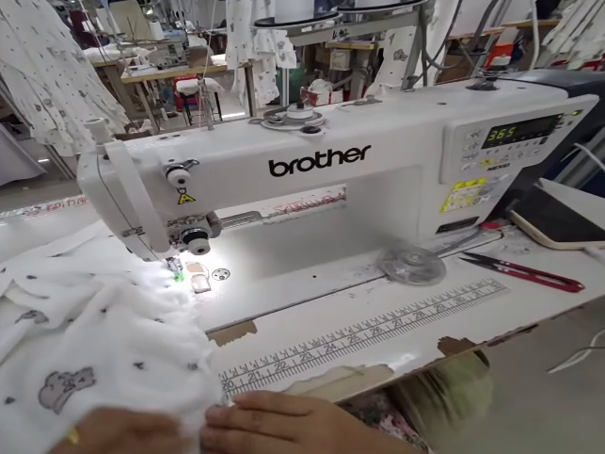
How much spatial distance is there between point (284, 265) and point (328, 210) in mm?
151

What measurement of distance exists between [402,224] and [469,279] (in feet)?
0.34

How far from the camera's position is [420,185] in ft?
1.09

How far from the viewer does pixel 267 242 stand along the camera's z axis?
410 mm

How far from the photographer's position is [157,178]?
19.5cm

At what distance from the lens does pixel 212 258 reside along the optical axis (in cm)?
37.9

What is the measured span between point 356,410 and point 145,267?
1.151ft

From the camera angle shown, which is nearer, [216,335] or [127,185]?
[127,185]

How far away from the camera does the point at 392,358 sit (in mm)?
293

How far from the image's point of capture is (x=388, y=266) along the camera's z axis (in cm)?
37.6

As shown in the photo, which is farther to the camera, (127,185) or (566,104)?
(566,104)

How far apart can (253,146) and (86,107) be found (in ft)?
5.91

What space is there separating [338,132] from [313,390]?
0.28 m

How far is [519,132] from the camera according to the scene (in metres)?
0.32

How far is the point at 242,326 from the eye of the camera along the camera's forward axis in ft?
1.00

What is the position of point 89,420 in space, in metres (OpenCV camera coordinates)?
(-0.136, 0.164, 0.172)

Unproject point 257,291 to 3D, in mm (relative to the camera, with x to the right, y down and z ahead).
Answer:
(-54, 98, 339)

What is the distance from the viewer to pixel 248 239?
0.41 meters

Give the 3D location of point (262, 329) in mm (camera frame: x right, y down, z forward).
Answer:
(-43, 137, 304)

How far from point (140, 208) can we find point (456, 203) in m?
0.35
